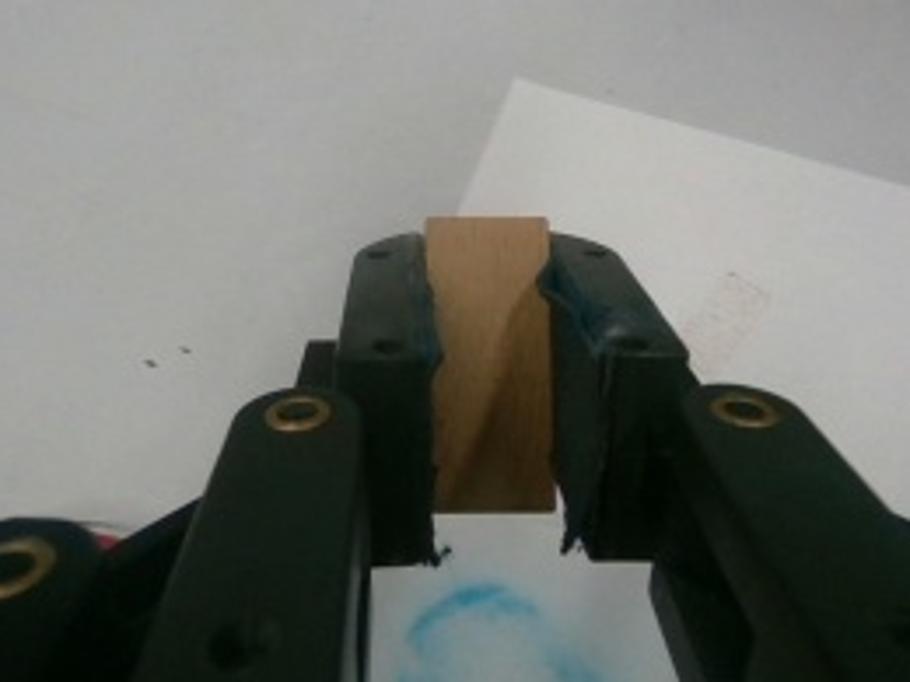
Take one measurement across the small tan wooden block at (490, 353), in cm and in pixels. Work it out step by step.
Real span: about 3.8 cm
Edges: (487, 217), (495, 507)
Apparent span = sqrt((495 - 487)^2 + (507 - 217)^2) = 290 px
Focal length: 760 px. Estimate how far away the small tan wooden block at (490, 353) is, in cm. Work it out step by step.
Depth = focal length * real span / apparent span = 760 * 3.8 / 290 = 10.0 cm
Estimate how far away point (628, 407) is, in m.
0.081
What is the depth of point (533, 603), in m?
0.174
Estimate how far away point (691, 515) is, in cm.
7.8
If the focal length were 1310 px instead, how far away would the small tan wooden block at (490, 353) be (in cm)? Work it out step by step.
Depth = focal length * real span / apparent span = 1310 * 3.8 / 290 = 17.2 cm
